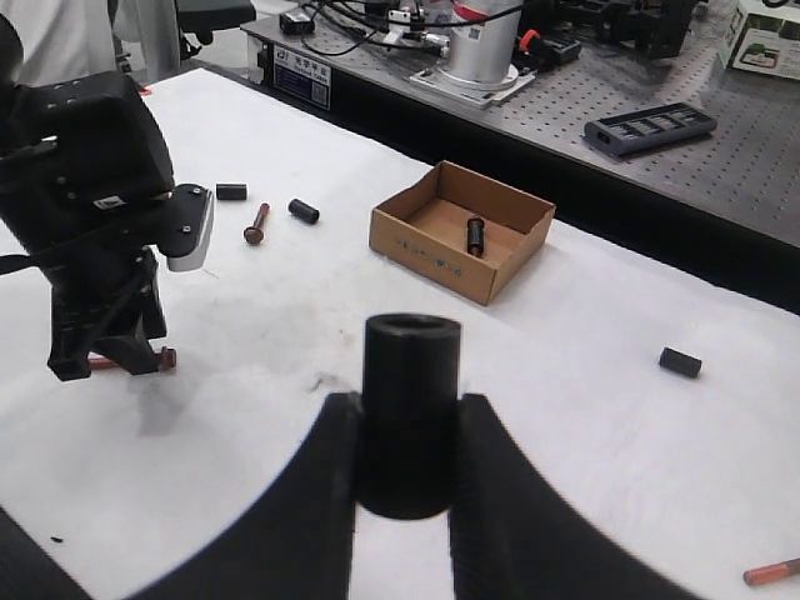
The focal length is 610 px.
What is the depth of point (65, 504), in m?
0.419
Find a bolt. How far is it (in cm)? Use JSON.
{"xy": [255, 224], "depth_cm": 66.3}
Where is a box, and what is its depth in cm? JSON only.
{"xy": [431, 244], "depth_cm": 61.1}
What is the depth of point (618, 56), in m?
1.045
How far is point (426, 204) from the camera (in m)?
0.740
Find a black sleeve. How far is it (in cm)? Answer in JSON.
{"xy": [410, 355], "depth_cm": 10.7}
